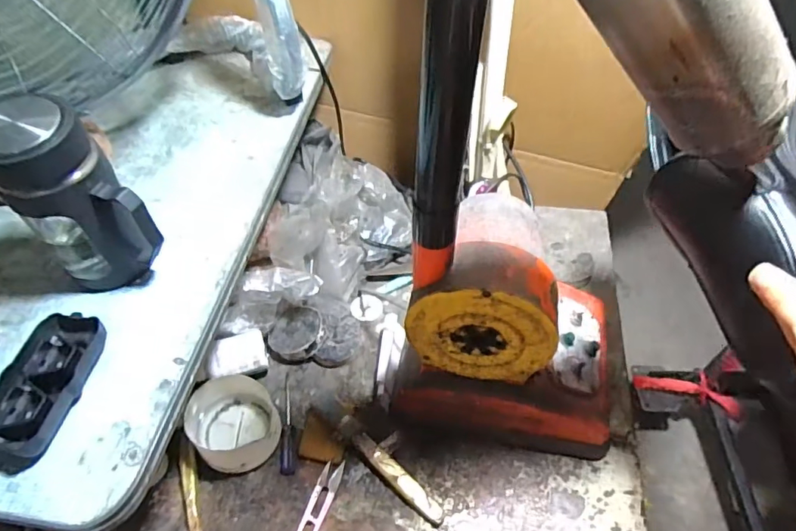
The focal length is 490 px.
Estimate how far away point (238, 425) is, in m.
0.504
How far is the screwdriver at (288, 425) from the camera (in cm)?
55.6
